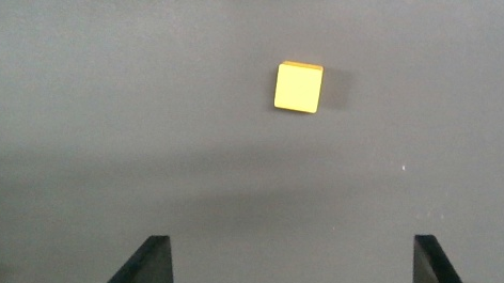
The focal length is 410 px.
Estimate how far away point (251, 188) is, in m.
0.553
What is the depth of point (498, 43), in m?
0.505
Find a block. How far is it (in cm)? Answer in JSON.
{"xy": [297, 87], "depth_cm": 47.9}
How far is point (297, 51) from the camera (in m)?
0.518
